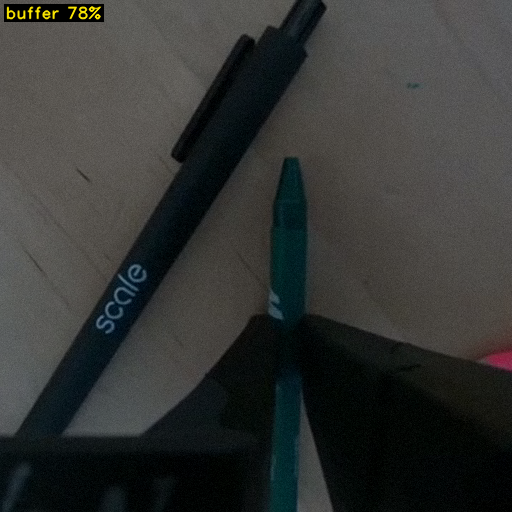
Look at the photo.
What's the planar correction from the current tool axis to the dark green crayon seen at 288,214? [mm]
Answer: 3 mm left; 30 mm up
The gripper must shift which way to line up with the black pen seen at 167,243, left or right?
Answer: left
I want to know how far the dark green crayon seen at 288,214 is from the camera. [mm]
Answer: 99 mm
